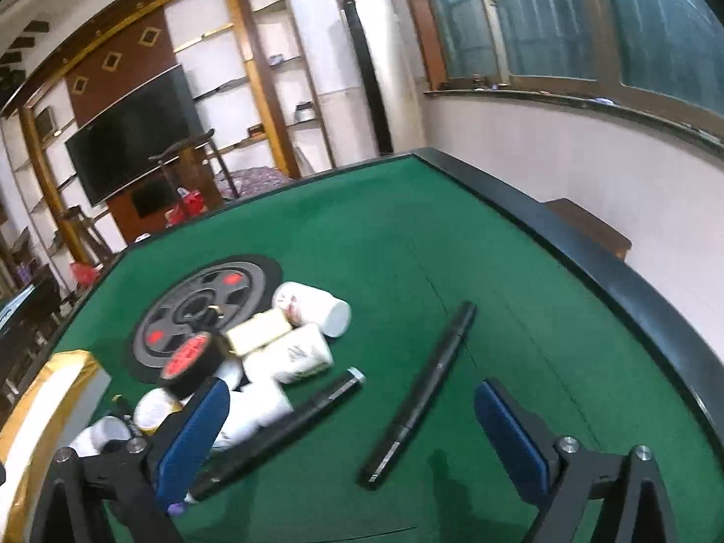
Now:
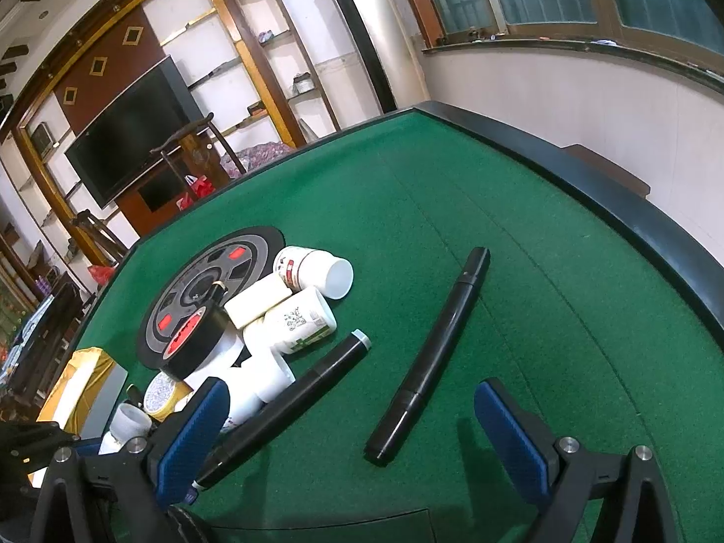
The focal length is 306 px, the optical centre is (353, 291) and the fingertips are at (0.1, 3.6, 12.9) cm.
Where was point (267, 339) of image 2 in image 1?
[268, 369]
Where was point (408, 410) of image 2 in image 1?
[399, 441]
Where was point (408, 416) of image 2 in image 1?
[399, 446]
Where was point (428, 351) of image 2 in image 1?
[418, 391]
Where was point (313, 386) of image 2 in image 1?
[310, 415]
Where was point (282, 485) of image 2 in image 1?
[272, 504]
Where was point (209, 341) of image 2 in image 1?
[211, 366]
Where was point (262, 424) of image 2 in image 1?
[260, 445]
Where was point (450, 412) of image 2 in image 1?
[436, 445]
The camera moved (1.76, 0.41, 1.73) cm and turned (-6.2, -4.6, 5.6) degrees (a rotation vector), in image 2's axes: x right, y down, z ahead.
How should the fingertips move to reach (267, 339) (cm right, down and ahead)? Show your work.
Same point in image 1: (268, 369)
Lens distortion: small
Corrected for the turn = (268, 369) rotated by (6.2, 4.6, -5.6) degrees = (302, 340)
Disparity in x = 302 − 267 = 35 px
Pixels from centre = 302 − 353 = -51 px
Depth = (focal length × move right − pixels from centre × move ahead) / disparity = (306 × 1.76 − (-51) × 1.73) / 35 = (538.56 − (-88.23)) / 35 = 626.79 / 35 = 17.9 cm
Right of the camera ≈ -5.3 cm
Down from the camera ≈ 3.0 cm
Offset = (right, down, depth) − fingertips = (-5.3, 3.0, 17.9) − (0.1, 3.6, 12.9) = (-5.4, -0.6, 5.0) cm
Between the fingers? no
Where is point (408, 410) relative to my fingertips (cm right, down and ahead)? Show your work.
Same point in image 1: (399, 441)
Lens distortion: too large to triangulate
Depth ≈ 12.8 cm
Right of the camera ≈ 2.4 cm
Down from the camera ≈ 5.3 cm
Offset = (right, down, depth) − fingertips = (2.4, 5.3, 12.8) − (0.1, 3.6, 12.9) = (2.3, 1.7, -0.1) cm
Between the fingers? maybe
